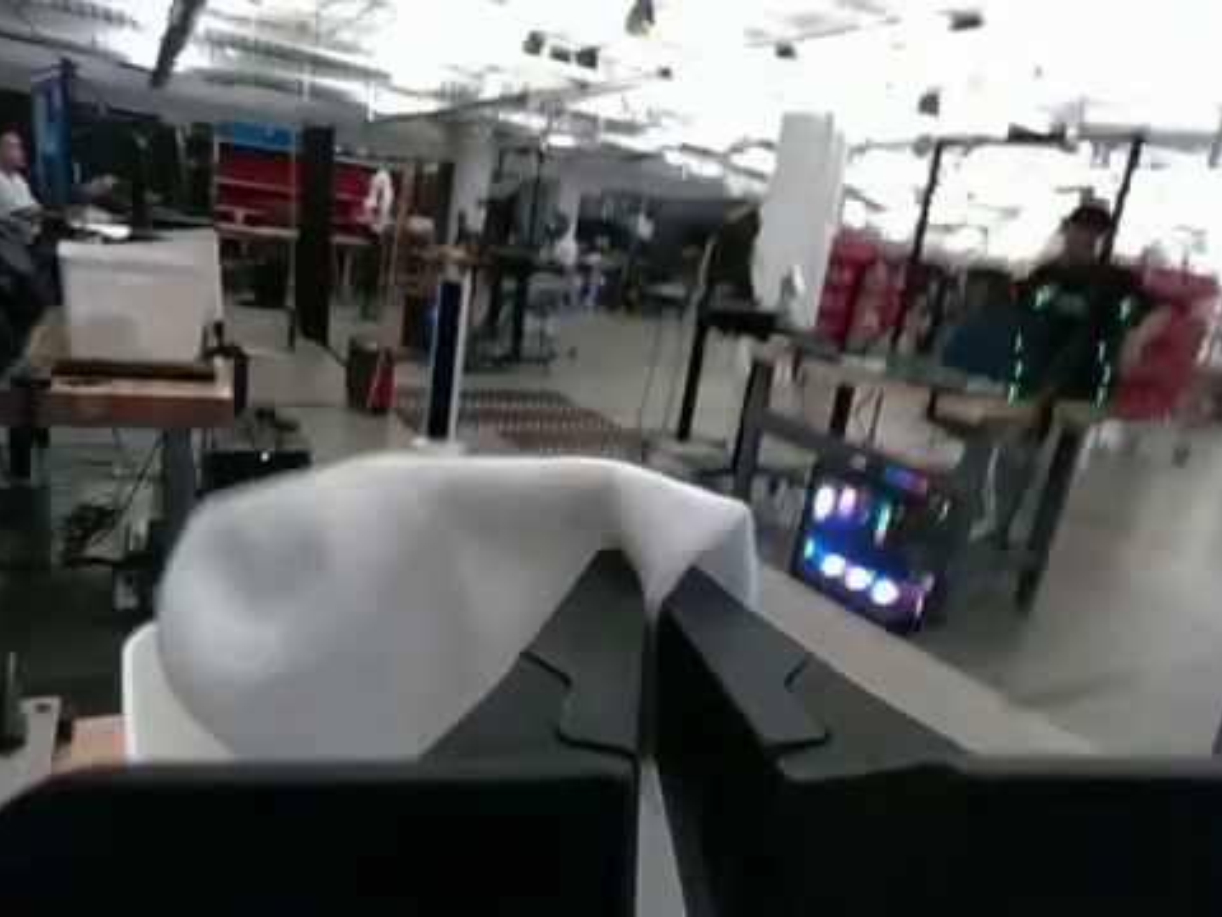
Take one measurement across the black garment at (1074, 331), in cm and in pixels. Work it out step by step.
Real size ≈ 33.2 cm
Edge pixels: (1022, 325), (1121, 337)
Size in the image = √((1121 - 1022)² + (337 - 325)²) = 100 px
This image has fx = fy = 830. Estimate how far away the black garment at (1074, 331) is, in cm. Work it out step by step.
Depth = focal length · real size / size in the image = 830 · 33.2 / 100 = 275.6 cm
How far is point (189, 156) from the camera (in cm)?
455.3
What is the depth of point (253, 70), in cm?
454.5
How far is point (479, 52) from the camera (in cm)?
475.3
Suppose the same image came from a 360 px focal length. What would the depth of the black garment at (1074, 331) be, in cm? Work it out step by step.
Depth = focal length · real size / size in the image = 360 · 33.2 / 100 = 119.5 cm
